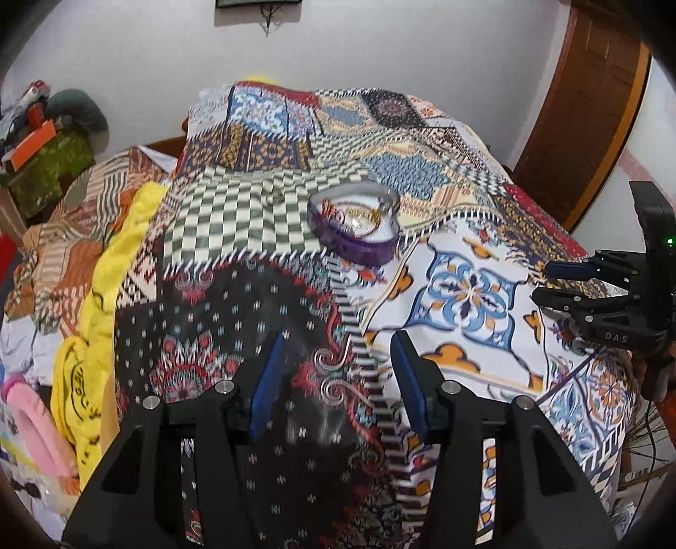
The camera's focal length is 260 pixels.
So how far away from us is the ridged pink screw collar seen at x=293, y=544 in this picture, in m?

I can't tell, because I don't see any ridged pink screw collar.

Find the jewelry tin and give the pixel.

x=354, y=226

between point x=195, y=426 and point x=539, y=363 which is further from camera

Point x=539, y=363

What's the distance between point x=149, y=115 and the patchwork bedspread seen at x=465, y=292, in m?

1.576 metres

